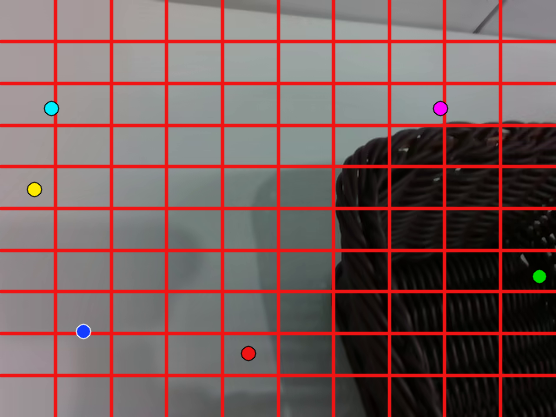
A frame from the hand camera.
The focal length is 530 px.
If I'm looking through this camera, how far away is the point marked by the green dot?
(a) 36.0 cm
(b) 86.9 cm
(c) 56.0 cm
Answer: a
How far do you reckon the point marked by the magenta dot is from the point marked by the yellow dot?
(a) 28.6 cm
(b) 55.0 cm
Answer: a
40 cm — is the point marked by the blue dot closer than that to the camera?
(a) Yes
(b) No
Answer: a
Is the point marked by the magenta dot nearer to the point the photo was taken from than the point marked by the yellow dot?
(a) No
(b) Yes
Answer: a
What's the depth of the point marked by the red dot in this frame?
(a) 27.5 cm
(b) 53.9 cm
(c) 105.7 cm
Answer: a
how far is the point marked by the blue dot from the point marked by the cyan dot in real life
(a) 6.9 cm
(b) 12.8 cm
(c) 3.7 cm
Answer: b
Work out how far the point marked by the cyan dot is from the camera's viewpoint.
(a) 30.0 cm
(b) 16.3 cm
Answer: a
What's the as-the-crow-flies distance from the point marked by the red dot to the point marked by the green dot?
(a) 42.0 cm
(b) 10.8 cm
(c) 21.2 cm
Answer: c
